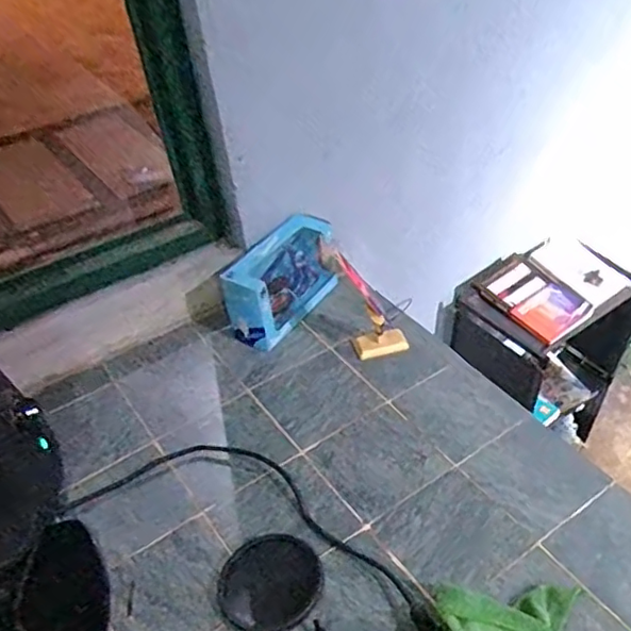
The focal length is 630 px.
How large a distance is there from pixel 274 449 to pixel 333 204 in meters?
0.586

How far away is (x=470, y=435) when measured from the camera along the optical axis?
2.838 ft

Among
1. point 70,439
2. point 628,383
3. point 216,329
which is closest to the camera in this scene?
point 70,439

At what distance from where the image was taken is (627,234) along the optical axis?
2.117 metres

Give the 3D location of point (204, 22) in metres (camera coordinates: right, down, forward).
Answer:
(-0.142, -0.382, 0.909)

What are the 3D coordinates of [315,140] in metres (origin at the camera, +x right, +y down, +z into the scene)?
(0.004, -0.314, 1.203)

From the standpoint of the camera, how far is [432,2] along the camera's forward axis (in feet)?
3.787

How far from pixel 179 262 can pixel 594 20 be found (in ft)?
3.519

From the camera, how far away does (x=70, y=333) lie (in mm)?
1039

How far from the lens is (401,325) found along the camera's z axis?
40.97 inches

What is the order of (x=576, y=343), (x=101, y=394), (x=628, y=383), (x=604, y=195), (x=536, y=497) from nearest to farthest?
(x=536, y=497), (x=101, y=394), (x=576, y=343), (x=604, y=195), (x=628, y=383)

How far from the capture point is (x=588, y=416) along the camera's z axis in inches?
70.88

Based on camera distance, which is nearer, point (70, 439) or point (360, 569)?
point (360, 569)

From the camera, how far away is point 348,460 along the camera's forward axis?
85.7 centimetres

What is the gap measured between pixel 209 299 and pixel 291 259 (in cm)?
15.5

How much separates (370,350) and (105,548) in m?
0.479

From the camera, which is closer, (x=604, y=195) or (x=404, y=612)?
(x=404, y=612)

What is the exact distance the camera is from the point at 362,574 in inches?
28.21

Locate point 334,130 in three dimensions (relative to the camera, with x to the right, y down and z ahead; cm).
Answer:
(3.9, -33.6, 121.3)

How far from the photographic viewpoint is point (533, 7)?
1.297m

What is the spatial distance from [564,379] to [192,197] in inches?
45.01

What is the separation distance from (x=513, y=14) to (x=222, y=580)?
1.162 meters

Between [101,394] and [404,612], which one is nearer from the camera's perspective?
[404,612]
